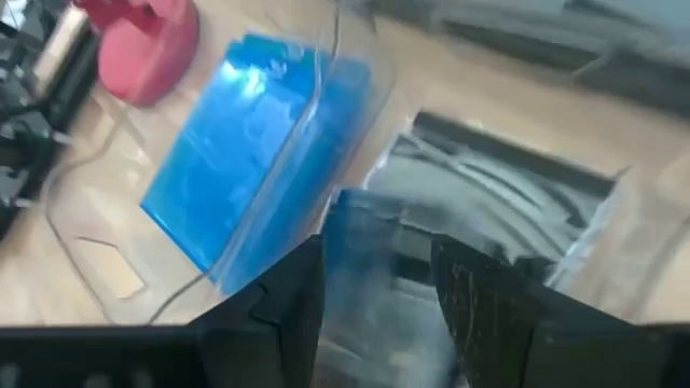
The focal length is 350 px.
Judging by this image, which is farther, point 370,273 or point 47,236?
point 47,236

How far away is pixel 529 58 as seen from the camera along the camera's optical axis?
0.231 metres

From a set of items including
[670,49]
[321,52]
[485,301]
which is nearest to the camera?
[485,301]

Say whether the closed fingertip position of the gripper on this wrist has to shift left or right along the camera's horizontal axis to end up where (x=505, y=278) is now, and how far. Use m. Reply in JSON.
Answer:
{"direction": "right", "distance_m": 0.024}

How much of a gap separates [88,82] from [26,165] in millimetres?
135

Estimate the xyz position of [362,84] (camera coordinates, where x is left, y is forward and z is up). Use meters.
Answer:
(-0.014, 0.256, 0.081)

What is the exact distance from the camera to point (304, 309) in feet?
0.263

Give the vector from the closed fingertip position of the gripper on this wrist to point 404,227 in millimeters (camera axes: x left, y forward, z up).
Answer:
(-29, 115, -3)

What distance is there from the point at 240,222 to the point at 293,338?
19.3 cm

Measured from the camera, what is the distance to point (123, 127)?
16.73 inches

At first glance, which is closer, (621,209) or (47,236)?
(621,209)

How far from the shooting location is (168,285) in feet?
1.103

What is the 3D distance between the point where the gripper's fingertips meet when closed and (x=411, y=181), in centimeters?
12.8

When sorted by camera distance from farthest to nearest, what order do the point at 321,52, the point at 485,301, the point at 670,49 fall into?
the point at 321,52, the point at 670,49, the point at 485,301

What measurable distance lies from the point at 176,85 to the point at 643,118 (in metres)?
0.422

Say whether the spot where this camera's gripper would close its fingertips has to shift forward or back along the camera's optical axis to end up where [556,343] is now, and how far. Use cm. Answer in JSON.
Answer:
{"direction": "back", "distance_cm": 5.6}

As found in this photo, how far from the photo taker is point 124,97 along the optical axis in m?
0.397

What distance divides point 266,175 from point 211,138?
6.9 cm

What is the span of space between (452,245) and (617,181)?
161 mm

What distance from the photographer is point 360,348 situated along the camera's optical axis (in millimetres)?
228

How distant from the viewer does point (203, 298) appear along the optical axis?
12.36 inches

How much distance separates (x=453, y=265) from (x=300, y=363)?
44 millimetres

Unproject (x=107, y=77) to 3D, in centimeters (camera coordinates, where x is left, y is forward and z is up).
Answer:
(27.6, 40.1, 13.7)

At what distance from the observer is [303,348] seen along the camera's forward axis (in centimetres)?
8.2

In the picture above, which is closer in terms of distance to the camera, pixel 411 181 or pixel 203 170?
pixel 411 181

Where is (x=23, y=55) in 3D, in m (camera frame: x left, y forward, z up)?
(0.468, 0.502, 0.203)

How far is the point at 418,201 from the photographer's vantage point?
0.742 ft
